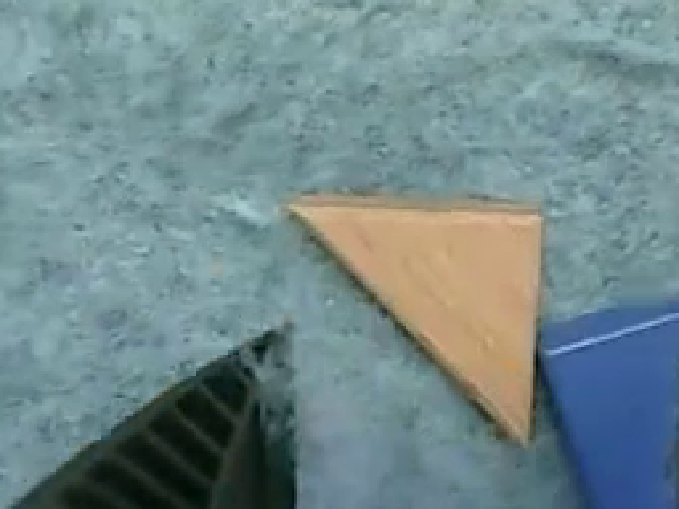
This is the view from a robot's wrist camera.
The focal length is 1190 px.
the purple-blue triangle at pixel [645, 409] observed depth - 16.4 cm
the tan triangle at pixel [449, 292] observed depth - 16.1 cm
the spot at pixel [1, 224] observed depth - 16.8 cm
